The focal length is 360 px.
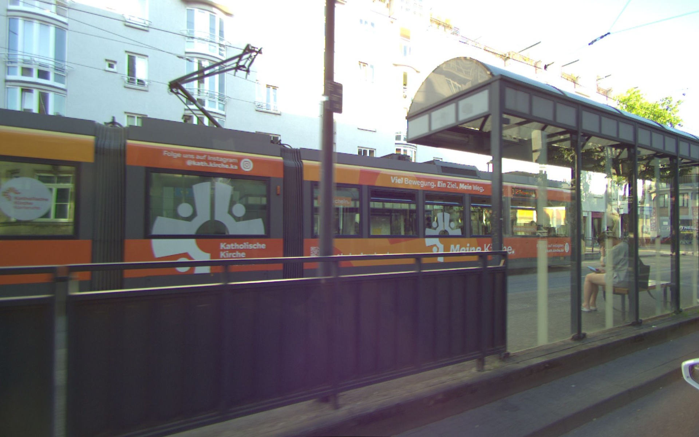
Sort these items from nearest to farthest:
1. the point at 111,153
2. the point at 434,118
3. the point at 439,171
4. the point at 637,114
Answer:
1. the point at 434,118
2. the point at 637,114
3. the point at 111,153
4. the point at 439,171

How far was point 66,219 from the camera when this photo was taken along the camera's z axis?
237 inches

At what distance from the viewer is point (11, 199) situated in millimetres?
5607

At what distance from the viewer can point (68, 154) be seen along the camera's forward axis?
5.98 meters

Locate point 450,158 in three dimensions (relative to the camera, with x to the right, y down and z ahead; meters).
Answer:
(2.97, -1.82, 10.83)

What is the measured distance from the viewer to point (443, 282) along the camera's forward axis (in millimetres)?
9213

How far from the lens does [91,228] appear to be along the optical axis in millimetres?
6220

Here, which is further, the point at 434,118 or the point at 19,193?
the point at 19,193

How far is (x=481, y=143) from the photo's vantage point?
5191 mm

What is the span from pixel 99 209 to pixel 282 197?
3.34 metres

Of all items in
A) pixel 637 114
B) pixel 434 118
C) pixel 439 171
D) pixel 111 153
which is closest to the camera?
pixel 434 118

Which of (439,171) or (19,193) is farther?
(439,171)

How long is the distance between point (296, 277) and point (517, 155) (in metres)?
5.05

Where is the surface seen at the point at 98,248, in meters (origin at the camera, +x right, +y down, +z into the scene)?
(-4.42, 0.46, 6.24)

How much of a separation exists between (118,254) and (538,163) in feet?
22.1

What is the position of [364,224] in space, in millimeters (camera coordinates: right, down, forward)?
(304, 72, 8880)

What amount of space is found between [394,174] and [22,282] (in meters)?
7.63

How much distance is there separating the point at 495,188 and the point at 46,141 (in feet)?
22.5

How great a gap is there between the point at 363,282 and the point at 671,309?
5919mm

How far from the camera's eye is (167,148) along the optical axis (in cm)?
675

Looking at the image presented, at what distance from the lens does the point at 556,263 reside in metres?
14.6

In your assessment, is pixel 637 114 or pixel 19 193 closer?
pixel 637 114

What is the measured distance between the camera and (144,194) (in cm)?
651
